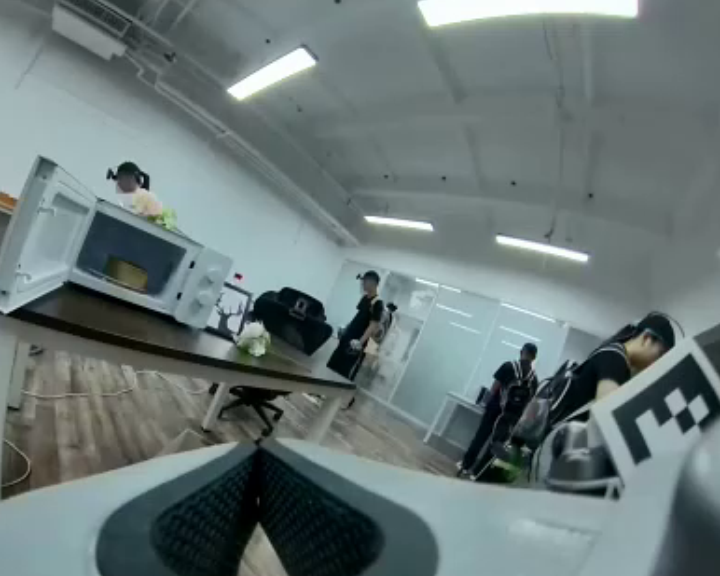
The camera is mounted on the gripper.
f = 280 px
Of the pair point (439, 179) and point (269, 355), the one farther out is point (439, 179).
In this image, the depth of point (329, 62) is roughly 3.01 m.
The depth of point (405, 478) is 0.08 m.
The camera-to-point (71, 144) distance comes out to 2.02 m.
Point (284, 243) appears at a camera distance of 5.08 m.
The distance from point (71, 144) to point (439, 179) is 5.44 m.
